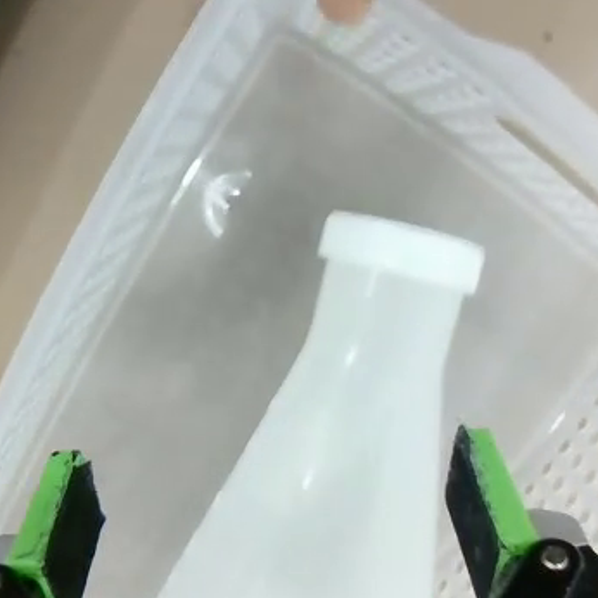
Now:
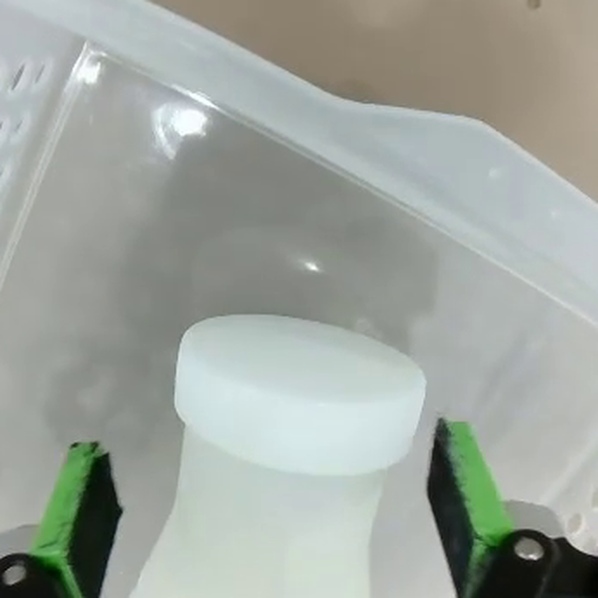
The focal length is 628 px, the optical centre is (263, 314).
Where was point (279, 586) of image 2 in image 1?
[388, 385]
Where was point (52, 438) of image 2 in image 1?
[197, 318]
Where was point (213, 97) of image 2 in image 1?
[351, 78]
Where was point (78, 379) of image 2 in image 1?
[229, 268]
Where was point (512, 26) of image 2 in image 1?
[532, 54]
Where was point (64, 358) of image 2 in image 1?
[222, 251]
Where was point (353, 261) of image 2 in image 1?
[429, 196]
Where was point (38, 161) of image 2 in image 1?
[231, 105]
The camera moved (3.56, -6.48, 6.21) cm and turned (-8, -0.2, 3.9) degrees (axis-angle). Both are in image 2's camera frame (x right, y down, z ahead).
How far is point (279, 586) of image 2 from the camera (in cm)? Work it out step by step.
In image 1: (388, 385)
Lens distortion: too large to triangulate
Depth ≈ 12.4 cm
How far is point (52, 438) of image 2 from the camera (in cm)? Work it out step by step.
In image 1: (197, 318)
Lens distortion: too large to triangulate
Depth ≈ 17.0 cm
